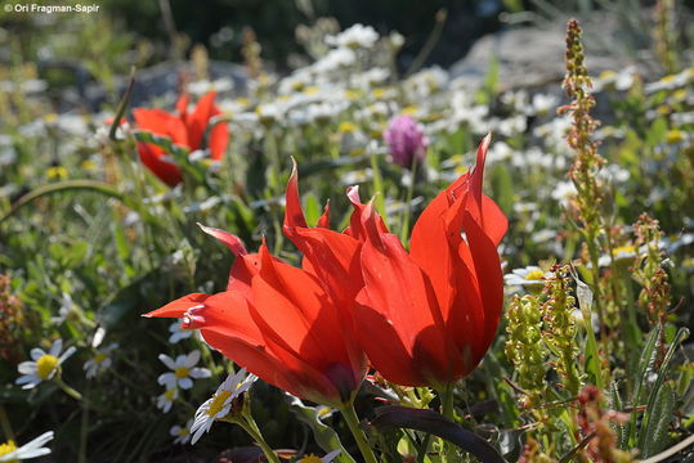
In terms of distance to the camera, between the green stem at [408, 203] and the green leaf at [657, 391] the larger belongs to the green stem.
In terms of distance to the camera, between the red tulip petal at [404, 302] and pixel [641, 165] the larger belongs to pixel [641, 165].
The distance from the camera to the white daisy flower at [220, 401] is 386mm.
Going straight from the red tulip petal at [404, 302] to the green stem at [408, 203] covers 176mm.
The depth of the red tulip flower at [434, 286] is 363mm.
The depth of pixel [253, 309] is 360mm.
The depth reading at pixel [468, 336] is 363mm.
